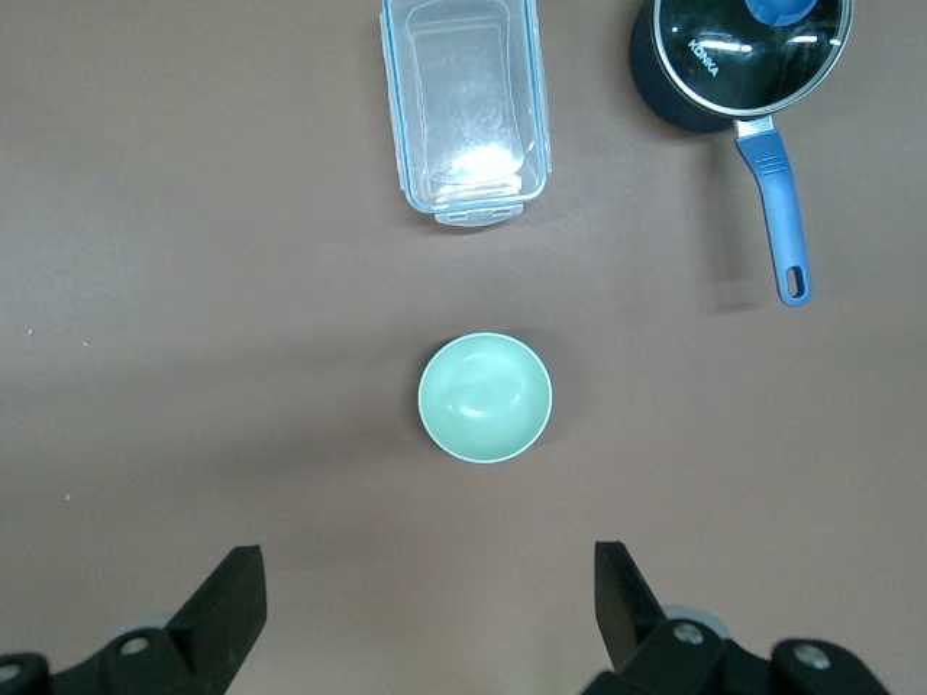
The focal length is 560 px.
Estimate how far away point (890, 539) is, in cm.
63.8
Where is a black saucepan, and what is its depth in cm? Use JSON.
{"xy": [739, 57], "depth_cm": 47.5}
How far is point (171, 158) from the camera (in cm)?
56.5
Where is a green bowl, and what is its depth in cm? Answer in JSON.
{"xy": [487, 397], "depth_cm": 60.6}
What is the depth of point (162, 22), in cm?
54.4
